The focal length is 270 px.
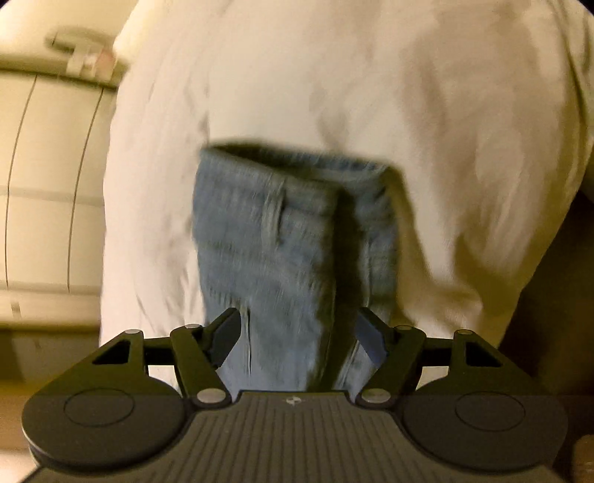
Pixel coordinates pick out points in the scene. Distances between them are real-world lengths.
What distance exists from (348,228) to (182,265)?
353mm

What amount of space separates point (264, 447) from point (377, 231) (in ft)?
0.53

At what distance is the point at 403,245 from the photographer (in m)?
0.19

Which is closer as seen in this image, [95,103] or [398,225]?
[398,225]

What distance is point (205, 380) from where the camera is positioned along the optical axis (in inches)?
2.61

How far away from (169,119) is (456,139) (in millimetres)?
491

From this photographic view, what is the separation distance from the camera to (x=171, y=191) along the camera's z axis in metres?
0.45

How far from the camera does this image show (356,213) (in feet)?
0.61

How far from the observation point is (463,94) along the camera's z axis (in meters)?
0.14

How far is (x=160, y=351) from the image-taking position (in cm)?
8.6

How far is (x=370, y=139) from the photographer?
17.9 cm

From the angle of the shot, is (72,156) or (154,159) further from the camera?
(72,156)

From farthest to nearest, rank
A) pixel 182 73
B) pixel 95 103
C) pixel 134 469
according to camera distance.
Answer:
pixel 95 103
pixel 182 73
pixel 134 469

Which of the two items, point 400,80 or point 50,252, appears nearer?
point 400,80

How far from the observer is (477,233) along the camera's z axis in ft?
0.53

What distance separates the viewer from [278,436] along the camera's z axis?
0.05m

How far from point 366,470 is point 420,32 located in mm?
234

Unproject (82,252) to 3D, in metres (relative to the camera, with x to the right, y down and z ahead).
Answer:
(-1.758, -0.044, 1.887)

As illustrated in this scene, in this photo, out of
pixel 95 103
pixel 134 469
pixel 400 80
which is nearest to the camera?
pixel 134 469

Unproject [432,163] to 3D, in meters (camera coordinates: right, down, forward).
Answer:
(0.091, -0.061, 0.160)

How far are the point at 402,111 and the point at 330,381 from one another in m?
0.21

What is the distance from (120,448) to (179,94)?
0.55 m

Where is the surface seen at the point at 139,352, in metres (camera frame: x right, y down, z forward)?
(-0.048, 0.030, 0.075)
